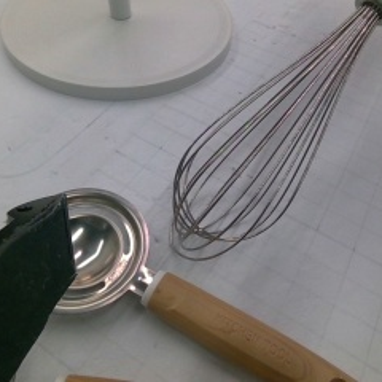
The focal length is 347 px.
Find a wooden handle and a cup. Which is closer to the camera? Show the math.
Wooden handle: at (238, 327), depth ~ 16.2 cm
Cup: at (98, 246), depth ~ 18.8 cm
Depths: 16.2 < 18.8
Closer: wooden handle
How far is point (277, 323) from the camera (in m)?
0.182
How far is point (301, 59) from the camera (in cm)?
29.6
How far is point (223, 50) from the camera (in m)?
0.302
